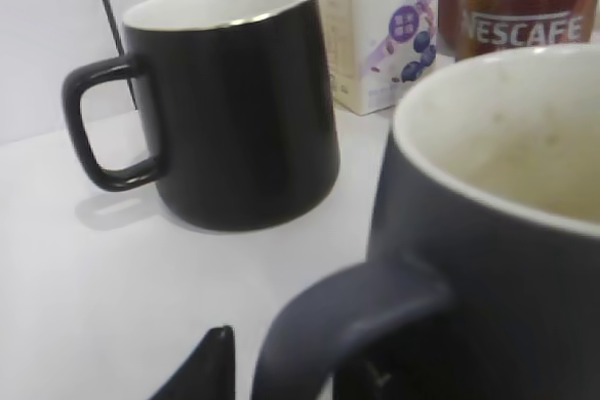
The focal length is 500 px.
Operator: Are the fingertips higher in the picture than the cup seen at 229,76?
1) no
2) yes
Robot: 1) no
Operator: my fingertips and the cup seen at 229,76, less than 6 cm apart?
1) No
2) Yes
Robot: 1) No
